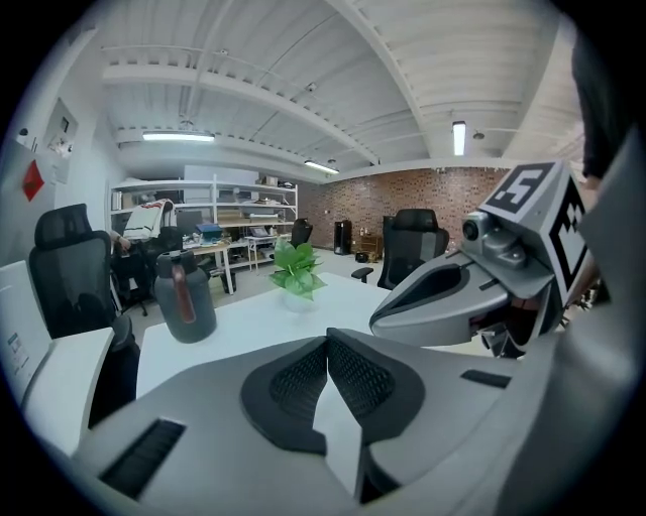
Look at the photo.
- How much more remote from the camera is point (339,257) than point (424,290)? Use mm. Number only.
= 4125
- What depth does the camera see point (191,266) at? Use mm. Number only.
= 284
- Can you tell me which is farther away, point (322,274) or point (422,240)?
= point (422,240)
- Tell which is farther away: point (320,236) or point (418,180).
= point (320,236)
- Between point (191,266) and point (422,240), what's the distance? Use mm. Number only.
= 1294
